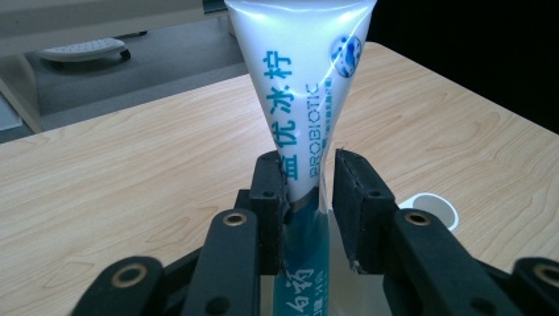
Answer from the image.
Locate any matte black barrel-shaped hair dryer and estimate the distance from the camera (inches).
No matte black barrel-shaped hair dryer in view, so I can't say.
Locate a white tube with one point.
(301, 99)
